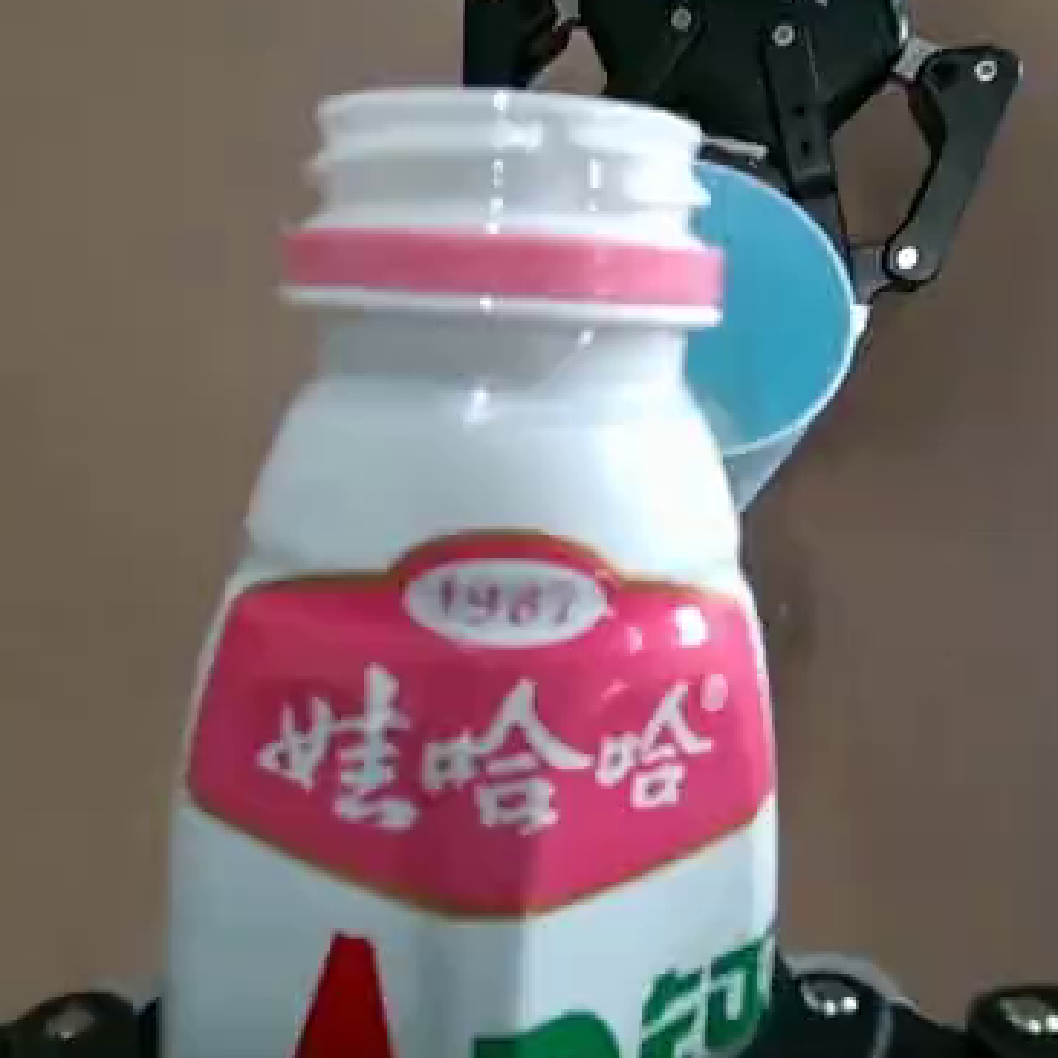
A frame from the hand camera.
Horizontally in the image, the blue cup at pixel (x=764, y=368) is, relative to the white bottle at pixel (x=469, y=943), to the right.
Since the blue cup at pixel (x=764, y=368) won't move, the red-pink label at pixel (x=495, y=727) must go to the right in the image to meet it.
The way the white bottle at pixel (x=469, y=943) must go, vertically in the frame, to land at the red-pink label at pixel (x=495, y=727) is up.
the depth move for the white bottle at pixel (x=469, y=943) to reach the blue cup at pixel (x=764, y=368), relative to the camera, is farther
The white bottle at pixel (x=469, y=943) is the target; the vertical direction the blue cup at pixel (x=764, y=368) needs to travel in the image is down.
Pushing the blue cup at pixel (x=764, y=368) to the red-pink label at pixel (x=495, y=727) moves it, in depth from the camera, closer
